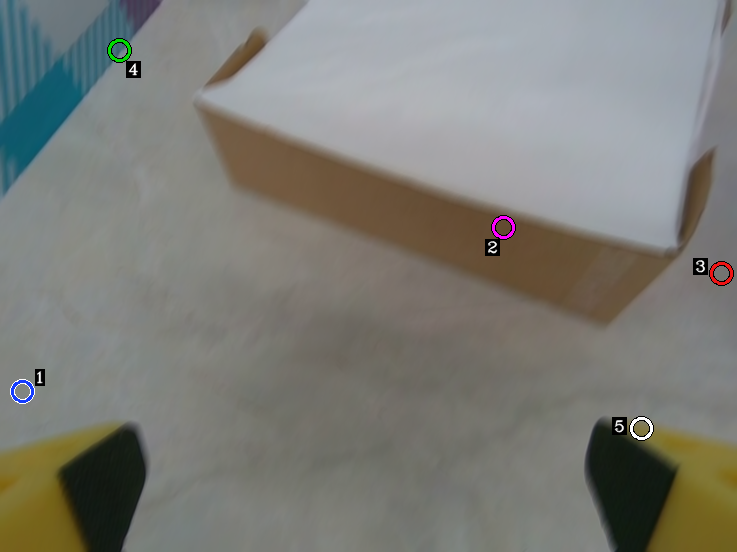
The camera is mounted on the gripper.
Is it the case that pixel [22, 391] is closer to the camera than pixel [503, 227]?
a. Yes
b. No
b.
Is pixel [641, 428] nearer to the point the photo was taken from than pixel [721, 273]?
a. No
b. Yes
b.
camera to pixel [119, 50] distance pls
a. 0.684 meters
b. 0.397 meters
b.
